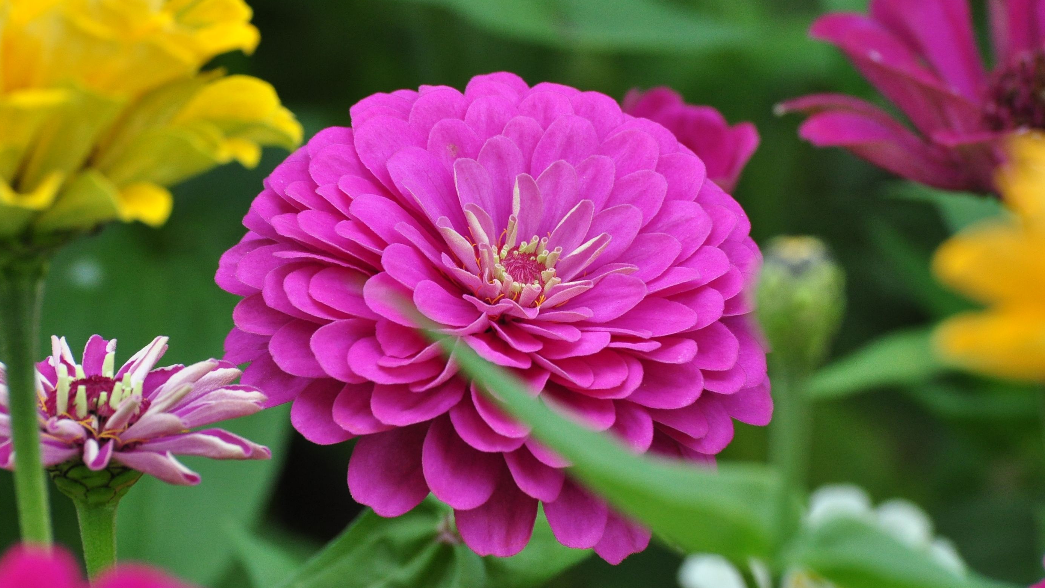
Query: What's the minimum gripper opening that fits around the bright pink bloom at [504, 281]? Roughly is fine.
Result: 9 centimetres.
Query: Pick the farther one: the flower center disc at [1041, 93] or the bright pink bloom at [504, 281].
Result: The flower center disc.
